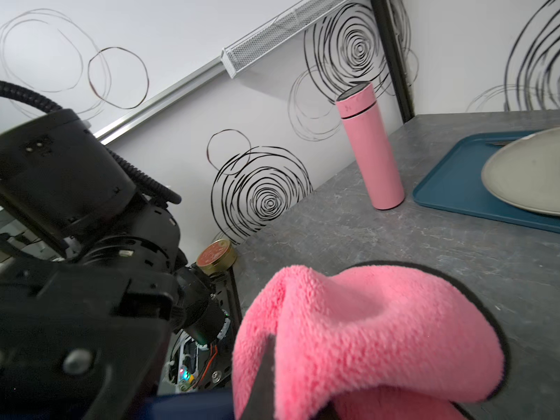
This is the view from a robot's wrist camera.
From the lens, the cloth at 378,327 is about 2.7 inches away.
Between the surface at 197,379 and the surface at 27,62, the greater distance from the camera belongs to the surface at 27,62.
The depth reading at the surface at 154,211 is 7.9 inches.
